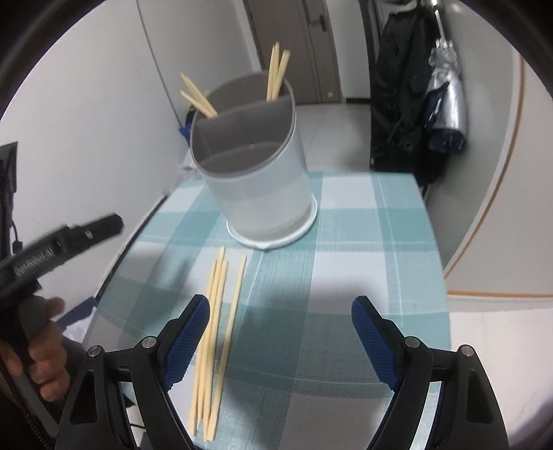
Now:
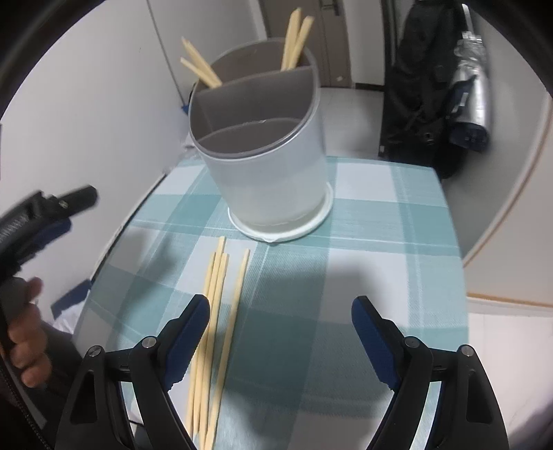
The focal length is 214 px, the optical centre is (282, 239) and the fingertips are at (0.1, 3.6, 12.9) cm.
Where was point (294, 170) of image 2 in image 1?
[280, 185]
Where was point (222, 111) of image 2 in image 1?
[218, 138]
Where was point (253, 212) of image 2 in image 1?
[249, 223]
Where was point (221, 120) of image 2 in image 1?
[218, 145]
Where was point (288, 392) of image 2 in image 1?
[283, 376]
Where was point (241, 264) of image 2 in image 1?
[239, 269]
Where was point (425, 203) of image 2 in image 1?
[403, 207]
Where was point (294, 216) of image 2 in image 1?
[284, 225]
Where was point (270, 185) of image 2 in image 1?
[261, 198]
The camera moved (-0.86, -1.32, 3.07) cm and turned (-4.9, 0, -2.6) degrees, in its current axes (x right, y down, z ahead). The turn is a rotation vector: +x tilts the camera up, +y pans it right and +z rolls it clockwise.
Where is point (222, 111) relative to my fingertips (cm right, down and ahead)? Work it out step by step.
In image 1: (218, 138)
Lens distortion: too large to triangulate
Estimated depth ≈ 16.3 cm
Right of the camera ≈ -5.4 cm
Down from the camera ≈ -11.5 cm
From the fingertips = (right, down, depth) - fingertips = (-5.4, -11.5, 16.3) - (0.1, 3.6, 12.9) = (-5.5, -15.1, 3.4) cm
If I closed now, would that point be between the fingertips? no
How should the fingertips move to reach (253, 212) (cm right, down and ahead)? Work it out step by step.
In image 1: (249, 223)
Lens distortion: small
With the camera's turn undone = (249, 223) rotated by (4.9, 0, 2.6) degrees = (250, 203)
Disparity in y = 203 - 212 = -9 px, too small to triangulate
Estimated depth ≈ 18.3 cm
Right of the camera = (x - centre x) × depth / focal length = (253 - 282) × 18.3 / 214 = -2.5 cm
Down from the camera = (y - centre y) × depth / focal length = (212 - 239) × 18.3 / 214 = -2.3 cm
From the fingertips = (right, down, depth) - fingertips = (-2.5, -2.3, 18.3) - (0.1, 3.6, 12.9) = (-2.6, -5.9, 5.4) cm
If I closed now, would that point be between the fingertips? no
